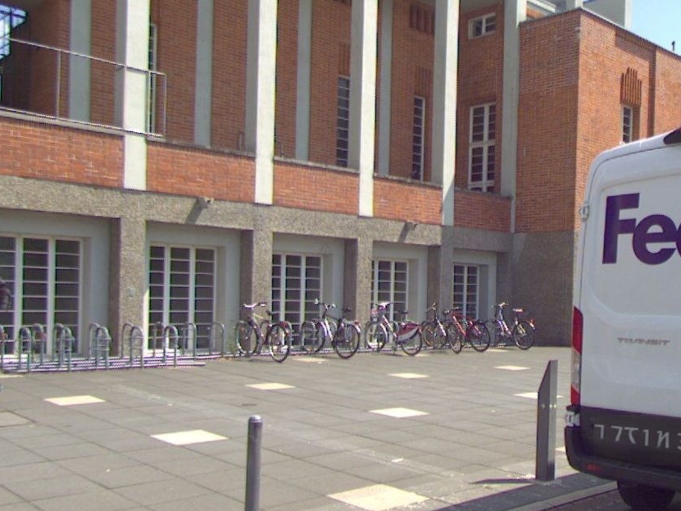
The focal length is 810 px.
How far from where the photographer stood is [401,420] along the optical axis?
937 cm

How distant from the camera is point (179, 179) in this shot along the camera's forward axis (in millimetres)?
16473

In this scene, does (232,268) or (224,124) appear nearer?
(232,268)

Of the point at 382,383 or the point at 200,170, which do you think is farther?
the point at 200,170

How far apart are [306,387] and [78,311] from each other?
6057 mm

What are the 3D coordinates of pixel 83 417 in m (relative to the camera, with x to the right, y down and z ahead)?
(-2.81, 1.73, 9.16)

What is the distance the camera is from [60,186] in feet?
49.2

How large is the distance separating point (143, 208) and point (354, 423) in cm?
825

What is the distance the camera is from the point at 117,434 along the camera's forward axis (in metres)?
8.24

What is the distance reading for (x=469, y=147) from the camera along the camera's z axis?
2537 centimetres

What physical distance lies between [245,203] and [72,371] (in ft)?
18.4

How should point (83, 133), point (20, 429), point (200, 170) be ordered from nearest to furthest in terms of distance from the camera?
point (20, 429) → point (83, 133) → point (200, 170)

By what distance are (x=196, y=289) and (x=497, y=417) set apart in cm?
949

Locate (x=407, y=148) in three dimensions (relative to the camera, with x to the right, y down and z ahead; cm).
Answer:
(202, -304, 2412)

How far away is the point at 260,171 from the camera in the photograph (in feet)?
58.1

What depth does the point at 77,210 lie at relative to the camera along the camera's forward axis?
15157 millimetres

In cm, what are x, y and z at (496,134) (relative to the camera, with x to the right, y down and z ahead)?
(463, -346, 2403)

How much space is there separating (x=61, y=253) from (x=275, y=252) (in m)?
4.56

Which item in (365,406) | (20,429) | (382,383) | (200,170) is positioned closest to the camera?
(20,429)

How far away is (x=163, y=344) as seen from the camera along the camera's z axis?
14336 mm

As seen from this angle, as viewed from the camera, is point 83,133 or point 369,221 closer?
point 83,133

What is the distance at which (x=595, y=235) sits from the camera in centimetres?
526

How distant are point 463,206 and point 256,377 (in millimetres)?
10493
